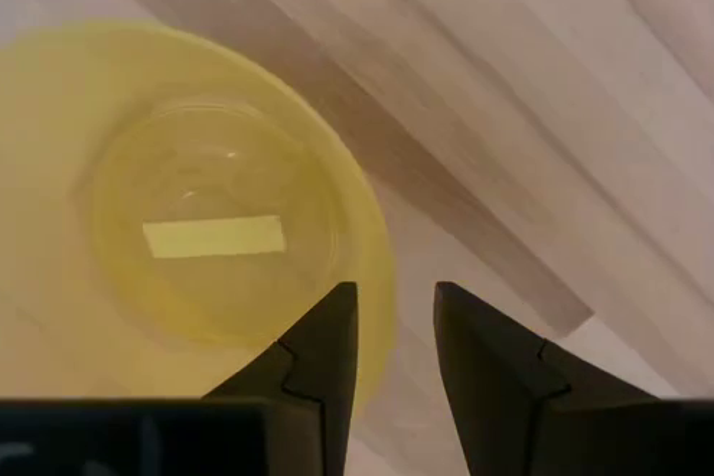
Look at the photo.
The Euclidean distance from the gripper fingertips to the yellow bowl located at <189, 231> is 8.0 cm.
